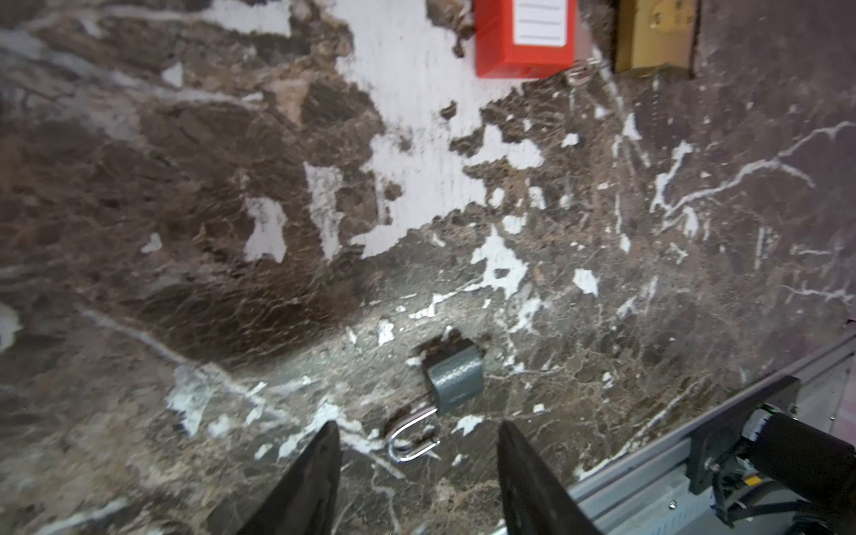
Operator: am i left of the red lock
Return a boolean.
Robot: true
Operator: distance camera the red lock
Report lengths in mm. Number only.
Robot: 118
